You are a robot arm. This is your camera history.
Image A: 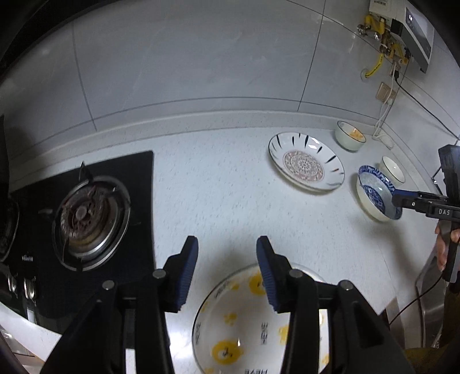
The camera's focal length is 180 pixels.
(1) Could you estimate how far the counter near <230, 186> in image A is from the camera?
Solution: Approximately 352 mm.
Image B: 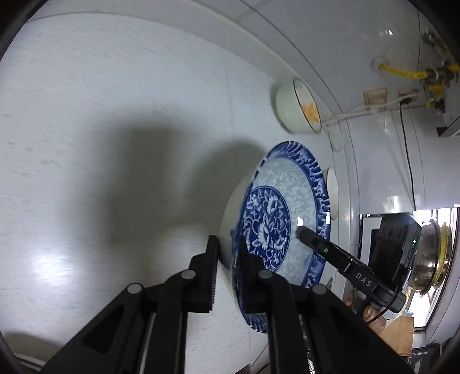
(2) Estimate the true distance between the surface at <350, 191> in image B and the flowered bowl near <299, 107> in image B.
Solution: It comes to 486 mm.
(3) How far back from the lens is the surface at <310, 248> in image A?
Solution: 281 mm from the camera.
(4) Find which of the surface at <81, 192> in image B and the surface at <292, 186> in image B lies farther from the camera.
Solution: The surface at <292, 186> in image B lies farther out.
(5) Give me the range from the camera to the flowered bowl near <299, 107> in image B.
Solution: Looks like 253 mm.
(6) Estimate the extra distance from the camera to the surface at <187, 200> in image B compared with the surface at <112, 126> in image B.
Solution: Just about 45 mm.
